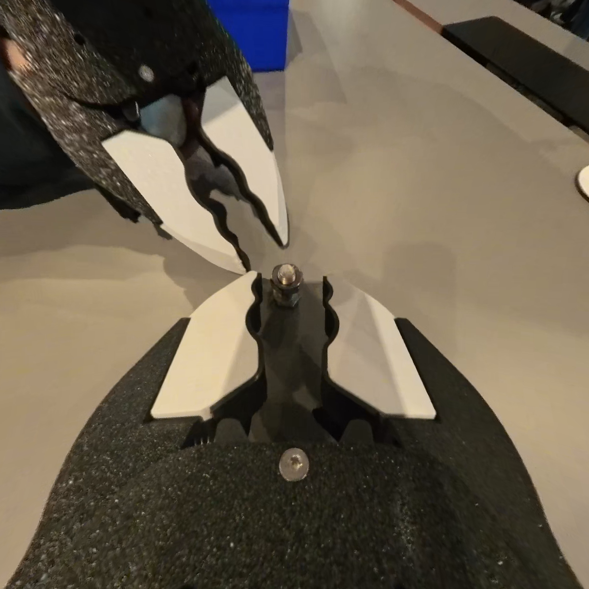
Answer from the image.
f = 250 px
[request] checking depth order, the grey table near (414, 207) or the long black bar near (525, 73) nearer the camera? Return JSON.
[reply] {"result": "grey table"}
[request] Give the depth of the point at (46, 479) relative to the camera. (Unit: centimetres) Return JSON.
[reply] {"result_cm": 12.2}
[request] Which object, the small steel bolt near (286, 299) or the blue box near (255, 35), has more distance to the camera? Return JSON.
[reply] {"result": "blue box"}
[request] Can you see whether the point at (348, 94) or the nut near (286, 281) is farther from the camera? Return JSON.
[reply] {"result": "point at (348, 94)"}
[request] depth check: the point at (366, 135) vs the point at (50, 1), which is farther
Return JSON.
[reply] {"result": "point at (366, 135)"}
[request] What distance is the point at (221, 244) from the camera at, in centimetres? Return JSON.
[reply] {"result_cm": 14.5}
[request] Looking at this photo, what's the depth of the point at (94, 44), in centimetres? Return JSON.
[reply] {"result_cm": 10.0}
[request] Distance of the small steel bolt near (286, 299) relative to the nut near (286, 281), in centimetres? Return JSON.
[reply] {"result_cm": 1.9}
